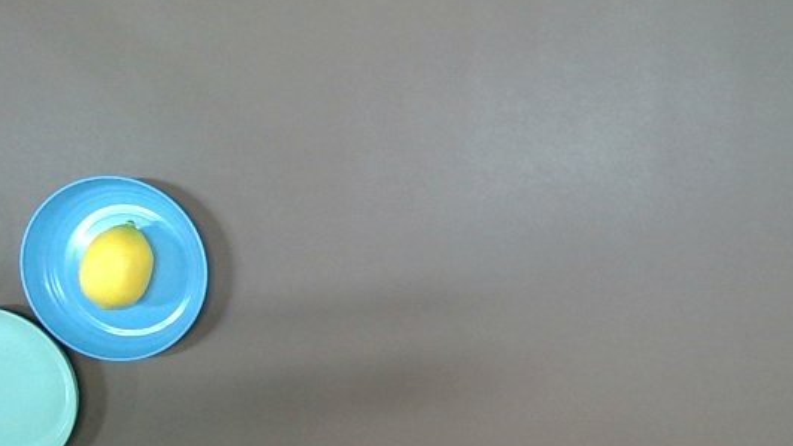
Tell me how wide the lemon is. In millimetres, please. Just the number. 79
Before I pick it up, is the blue plate located at x=94, y=205 wider than 450 millimetres? (Y/N) N
